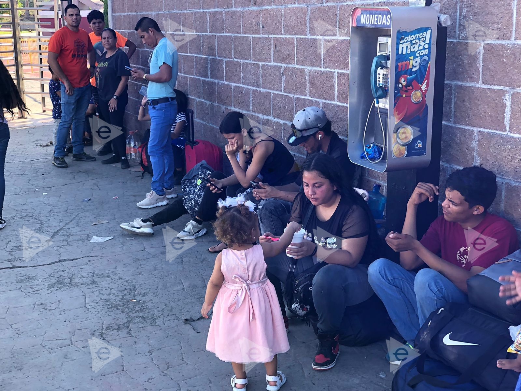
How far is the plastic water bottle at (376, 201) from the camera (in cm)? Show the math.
Endpoints: (379, 184), (374, 219)
True span: about 26.1 cm
Span in the image = sqrt((379 - 374)^2 + (219 - 184)^2) = 35 px
Focal length: about 590 px
Depth = focal length * true span / span in the image = 590 * 26.1 / 35 = 440.0 cm
